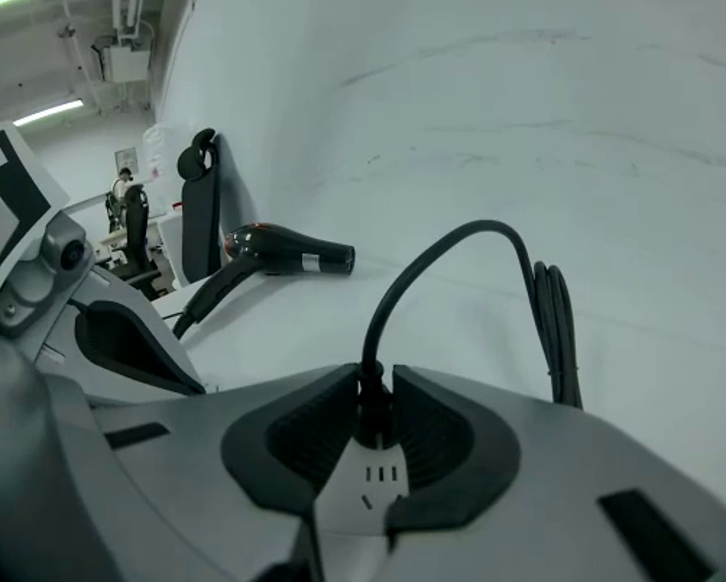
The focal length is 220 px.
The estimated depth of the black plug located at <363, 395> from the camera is 0.11 m.
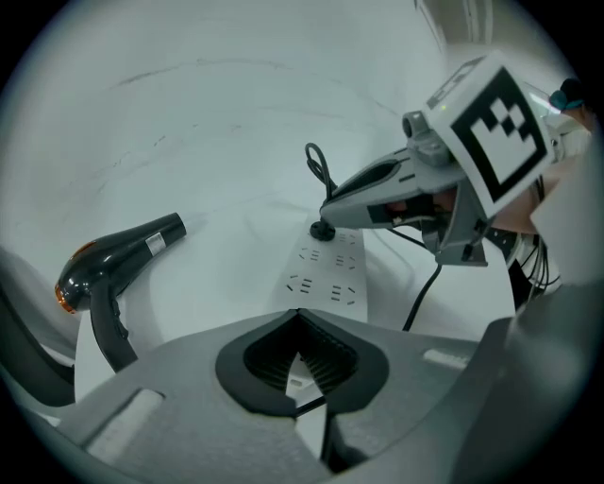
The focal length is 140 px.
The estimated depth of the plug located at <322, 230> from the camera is 0.18 m.
